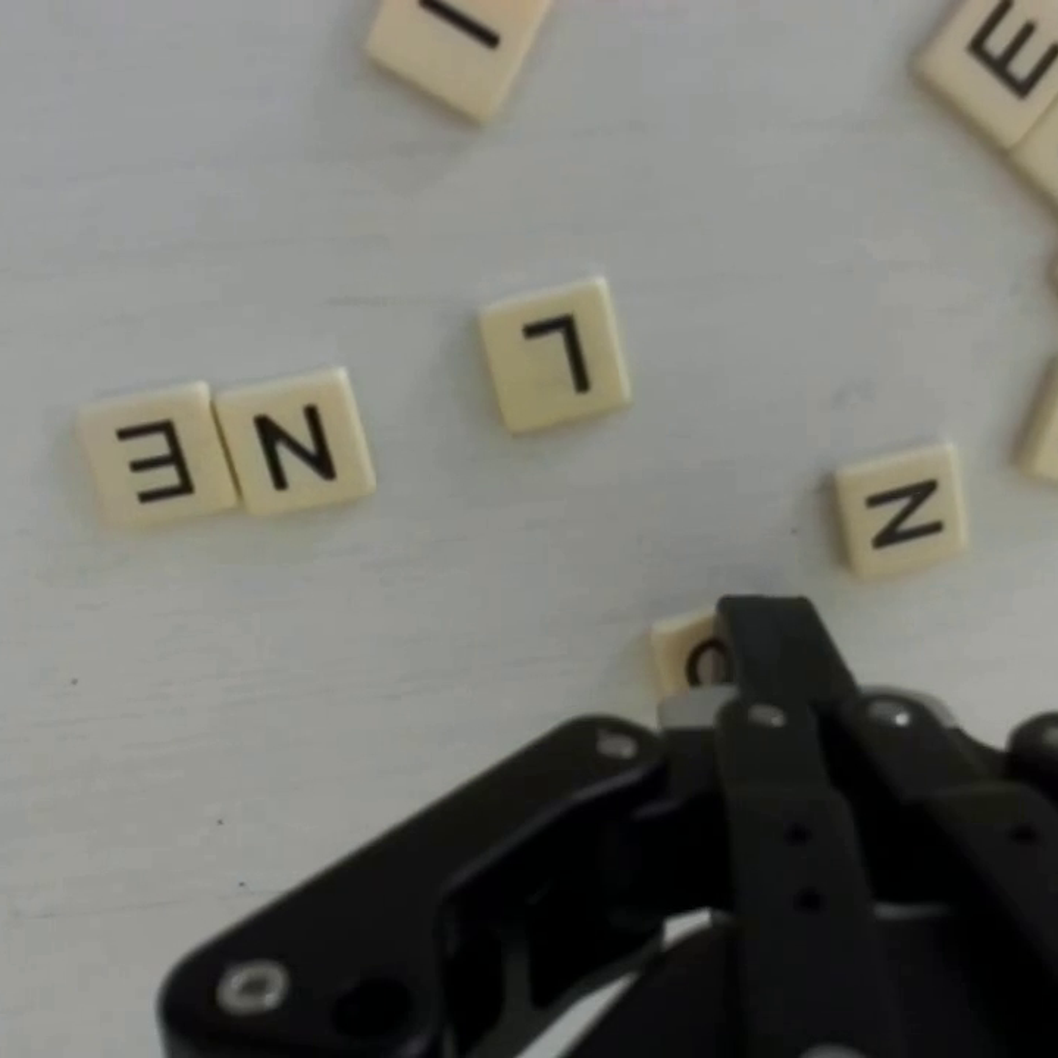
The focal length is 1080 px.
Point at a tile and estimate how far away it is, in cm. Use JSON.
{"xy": [150, 435], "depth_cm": 15.2}
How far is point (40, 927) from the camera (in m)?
0.184
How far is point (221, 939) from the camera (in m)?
0.091
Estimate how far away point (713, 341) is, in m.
0.157
